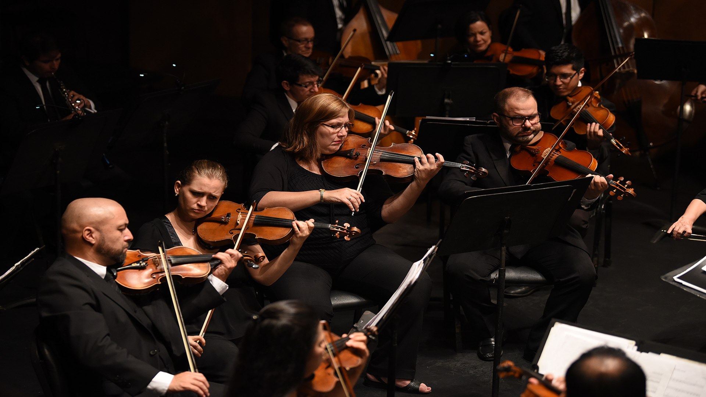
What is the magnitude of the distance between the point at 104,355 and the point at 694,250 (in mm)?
5945

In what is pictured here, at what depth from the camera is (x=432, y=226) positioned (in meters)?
10.2

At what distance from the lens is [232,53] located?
47.5ft

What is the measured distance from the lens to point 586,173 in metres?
6.55

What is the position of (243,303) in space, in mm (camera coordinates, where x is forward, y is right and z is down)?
(5715, -454, 435)

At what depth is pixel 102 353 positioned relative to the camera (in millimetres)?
4152

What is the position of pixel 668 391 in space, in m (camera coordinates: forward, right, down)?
(4.11, 0.94, 0.58)

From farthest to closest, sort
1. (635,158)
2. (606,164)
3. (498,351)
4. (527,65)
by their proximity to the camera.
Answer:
(635,158) > (527,65) > (606,164) > (498,351)

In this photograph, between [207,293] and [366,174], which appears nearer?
[207,293]

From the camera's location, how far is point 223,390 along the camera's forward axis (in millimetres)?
4762

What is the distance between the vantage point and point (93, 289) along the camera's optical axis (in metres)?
4.37

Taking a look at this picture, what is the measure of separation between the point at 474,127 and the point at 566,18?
15.9ft

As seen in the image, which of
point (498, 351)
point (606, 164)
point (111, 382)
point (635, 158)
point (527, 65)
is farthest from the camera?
point (635, 158)

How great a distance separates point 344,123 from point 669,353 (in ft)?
8.18

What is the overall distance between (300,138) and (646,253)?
12.1 feet

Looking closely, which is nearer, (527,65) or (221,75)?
(527,65)

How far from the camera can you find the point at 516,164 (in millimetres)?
6742

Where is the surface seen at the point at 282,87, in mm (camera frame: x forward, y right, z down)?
(8352, -426, -674)

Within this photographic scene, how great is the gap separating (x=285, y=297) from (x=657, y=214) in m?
5.65

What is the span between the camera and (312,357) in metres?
3.51

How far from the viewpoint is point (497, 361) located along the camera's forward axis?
5570mm

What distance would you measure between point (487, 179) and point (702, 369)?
2.86m

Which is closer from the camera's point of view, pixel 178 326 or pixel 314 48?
pixel 178 326
